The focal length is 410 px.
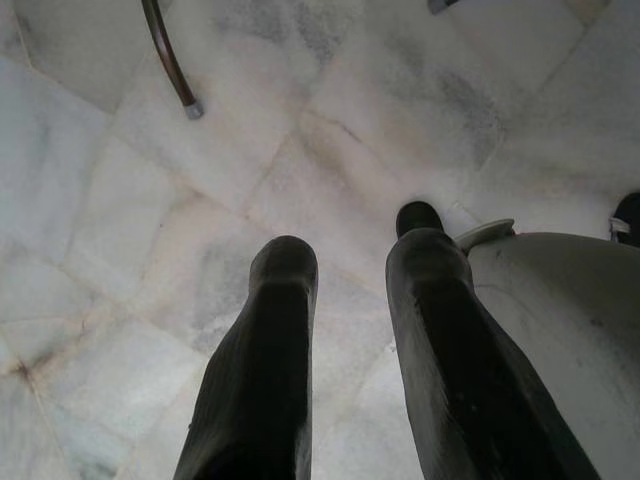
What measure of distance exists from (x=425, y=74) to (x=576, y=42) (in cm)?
20.4

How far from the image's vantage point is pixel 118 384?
699 mm

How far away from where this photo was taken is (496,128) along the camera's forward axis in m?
0.570

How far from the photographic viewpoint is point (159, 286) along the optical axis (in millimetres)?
664

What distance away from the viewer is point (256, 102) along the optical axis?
604mm

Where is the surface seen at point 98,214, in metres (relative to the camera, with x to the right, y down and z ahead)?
(-0.367, -0.042, 0.662)

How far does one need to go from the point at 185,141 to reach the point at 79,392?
481mm

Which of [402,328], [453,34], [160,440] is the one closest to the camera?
[402,328]

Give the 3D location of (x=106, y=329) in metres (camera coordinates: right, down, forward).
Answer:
(-0.368, 0.153, 0.688)

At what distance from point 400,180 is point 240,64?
29.3 centimetres

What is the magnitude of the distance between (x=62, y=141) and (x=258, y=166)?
1.081 feet

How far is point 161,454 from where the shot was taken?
2.317ft

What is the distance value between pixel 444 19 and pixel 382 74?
4.37 inches

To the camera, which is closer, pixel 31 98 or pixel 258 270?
pixel 258 270

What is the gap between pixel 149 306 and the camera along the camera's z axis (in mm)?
672

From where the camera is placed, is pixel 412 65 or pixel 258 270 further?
pixel 412 65

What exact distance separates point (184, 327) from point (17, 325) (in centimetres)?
31.2

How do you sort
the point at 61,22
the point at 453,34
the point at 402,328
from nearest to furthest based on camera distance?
the point at 402,328 → the point at 453,34 → the point at 61,22

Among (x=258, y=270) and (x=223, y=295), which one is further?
(x=223, y=295)

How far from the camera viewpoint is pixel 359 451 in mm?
655

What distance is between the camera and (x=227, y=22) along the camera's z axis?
59.4cm

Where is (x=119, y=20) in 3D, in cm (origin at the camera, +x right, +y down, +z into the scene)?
(-30.9, -33.4, 61.3)

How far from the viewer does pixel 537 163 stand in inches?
22.42
